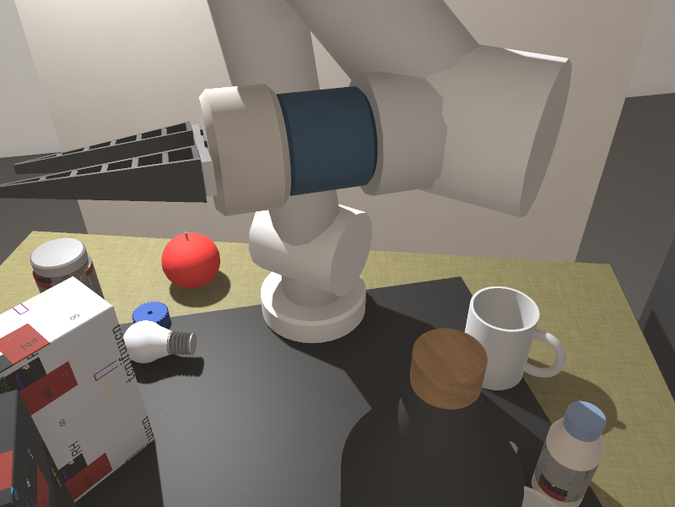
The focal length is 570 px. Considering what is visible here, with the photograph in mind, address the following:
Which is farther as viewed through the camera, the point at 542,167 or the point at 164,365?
the point at 164,365

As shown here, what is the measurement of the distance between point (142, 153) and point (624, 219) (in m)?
2.242

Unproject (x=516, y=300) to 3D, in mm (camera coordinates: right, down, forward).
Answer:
(193, 50, 613)

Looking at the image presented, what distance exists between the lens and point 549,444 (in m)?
0.478

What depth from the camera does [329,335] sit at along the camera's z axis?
2.163 feet

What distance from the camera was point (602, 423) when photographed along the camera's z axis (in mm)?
453

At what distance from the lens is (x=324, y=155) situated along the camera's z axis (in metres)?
0.324

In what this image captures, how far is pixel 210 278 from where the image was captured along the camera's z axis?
73.0 centimetres

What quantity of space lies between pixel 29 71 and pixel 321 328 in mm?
2386

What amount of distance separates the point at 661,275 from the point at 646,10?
351mm

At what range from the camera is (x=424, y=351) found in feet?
0.764

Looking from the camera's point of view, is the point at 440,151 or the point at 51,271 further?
the point at 51,271

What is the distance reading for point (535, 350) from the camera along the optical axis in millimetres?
659

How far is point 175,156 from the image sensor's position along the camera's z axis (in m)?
0.307

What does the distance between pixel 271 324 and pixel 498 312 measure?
26.1 cm

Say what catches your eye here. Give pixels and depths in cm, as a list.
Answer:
- gear (152, 313): 68.5 cm
- mug (509, 342): 56.9 cm
- bottle (570, 455): 46.2 cm
- bulb (156, 342): 62.0 cm

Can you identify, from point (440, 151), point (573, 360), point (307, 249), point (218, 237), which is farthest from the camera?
point (218, 237)

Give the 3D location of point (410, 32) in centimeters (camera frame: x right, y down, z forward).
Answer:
(4.3, -12.9, 33.4)
